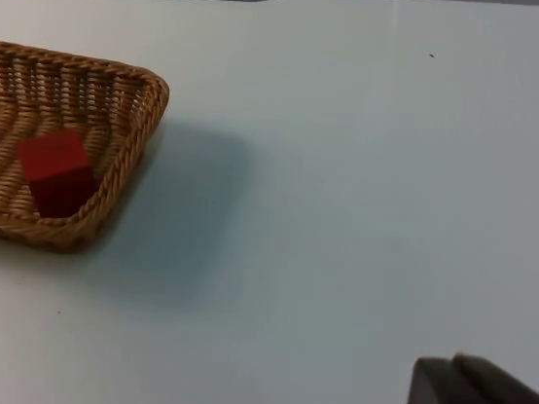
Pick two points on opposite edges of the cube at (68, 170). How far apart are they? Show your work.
Real span ≈ 5.1 cm
Endpoints: (28, 185), (91, 163)
Span in pixels = √((91 − 28)² + (185 − 163)²) = 67 px
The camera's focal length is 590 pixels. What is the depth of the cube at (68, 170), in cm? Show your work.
Depth = focal length × real span / span in pixels = 590 × 5.1 / 67 = 44.9 cm
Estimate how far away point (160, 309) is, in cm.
45.3
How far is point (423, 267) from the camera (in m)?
0.47
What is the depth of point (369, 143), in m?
0.56
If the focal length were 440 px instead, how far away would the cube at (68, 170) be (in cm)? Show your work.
Depth = focal length × real span / span in pixels = 440 × 5.1 / 67 = 33.5 cm
